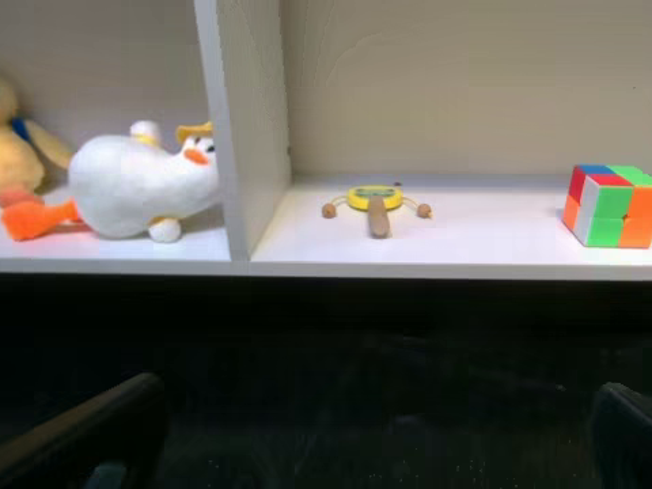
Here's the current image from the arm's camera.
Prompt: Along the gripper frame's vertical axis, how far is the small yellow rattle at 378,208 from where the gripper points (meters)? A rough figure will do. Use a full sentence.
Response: In the gripper's frame, the vertical correction needed to align with the small yellow rattle at 378,208 is 0.07 m down.

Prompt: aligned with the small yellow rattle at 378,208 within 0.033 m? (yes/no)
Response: no

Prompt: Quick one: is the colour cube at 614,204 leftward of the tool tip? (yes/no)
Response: no

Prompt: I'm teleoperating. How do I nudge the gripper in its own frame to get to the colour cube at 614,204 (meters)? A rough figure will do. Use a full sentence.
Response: The fingertips will meet the colour cube at 614,204 after a gripper-frame move of 0.16 m to the right, 0.05 m down and 0.22 m forward.

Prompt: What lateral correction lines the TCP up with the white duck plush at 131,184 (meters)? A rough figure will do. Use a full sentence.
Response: To line the gripper up with the white duck plush at 131,184, it needs to move 0.18 m to the left.

